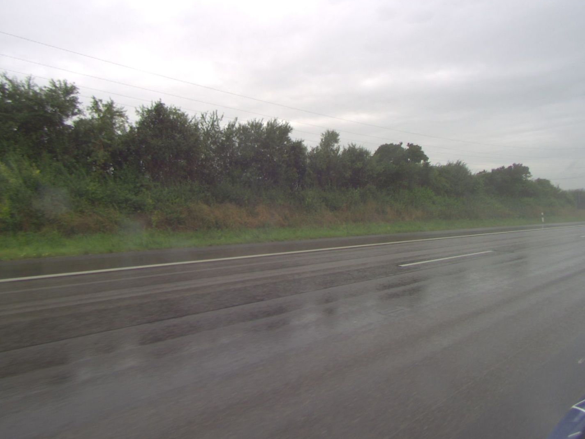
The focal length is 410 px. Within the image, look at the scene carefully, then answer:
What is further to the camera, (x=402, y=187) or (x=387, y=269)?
(x=402, y=187)

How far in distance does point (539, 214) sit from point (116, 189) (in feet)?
167

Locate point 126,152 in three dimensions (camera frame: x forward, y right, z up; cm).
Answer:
(2014, -850, 328)

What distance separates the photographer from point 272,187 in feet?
88.4

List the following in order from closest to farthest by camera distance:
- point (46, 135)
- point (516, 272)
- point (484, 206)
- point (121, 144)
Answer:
1. point (516, 272)
2. point (46, 135)
3. point (121, 144)
4. point (484, 206)

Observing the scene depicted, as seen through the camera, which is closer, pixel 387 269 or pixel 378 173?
pixel 387 269

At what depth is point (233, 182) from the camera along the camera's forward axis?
81.0ft

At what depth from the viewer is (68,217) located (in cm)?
1487

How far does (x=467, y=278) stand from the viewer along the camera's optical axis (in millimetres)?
8715

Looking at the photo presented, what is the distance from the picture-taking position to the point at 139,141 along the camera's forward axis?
2037 cm

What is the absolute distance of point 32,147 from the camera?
1747 cm

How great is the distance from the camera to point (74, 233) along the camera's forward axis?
14.9 metres

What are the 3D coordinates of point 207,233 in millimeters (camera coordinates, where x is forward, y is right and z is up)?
(18826, -3968, -607)

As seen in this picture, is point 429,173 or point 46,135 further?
point 429,173

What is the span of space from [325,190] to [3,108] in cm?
1923

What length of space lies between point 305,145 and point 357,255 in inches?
764

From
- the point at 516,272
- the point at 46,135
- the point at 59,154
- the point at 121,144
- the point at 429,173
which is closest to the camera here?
the point at 516,272

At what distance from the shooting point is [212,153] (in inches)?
943

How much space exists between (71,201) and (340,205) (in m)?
17.3

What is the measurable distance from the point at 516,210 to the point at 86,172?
44612 mm

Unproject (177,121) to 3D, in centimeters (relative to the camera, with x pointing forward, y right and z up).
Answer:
(2166, -628, 512)

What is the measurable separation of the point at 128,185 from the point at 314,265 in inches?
484

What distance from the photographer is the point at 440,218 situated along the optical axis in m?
34.7
